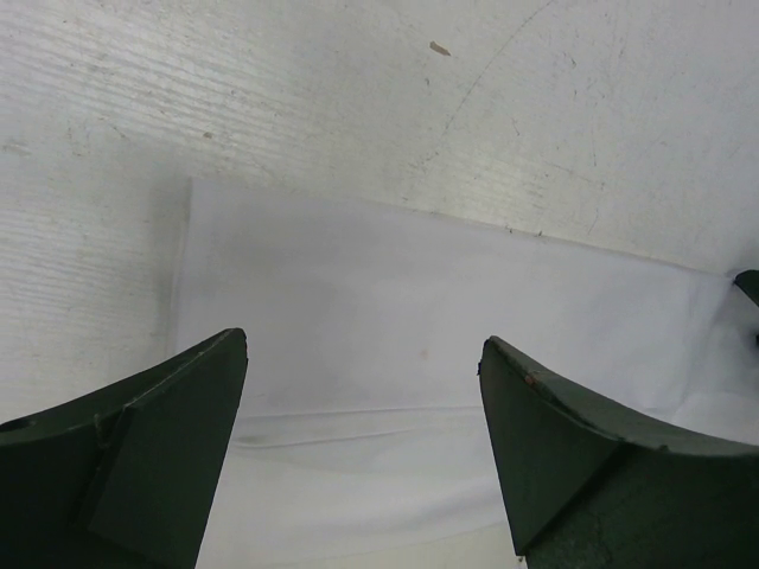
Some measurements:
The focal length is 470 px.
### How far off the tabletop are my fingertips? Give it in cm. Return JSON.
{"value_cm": 10.0}

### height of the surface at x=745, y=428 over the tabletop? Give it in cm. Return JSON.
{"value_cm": 0.0}

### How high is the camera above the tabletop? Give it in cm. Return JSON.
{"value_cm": 22.9}

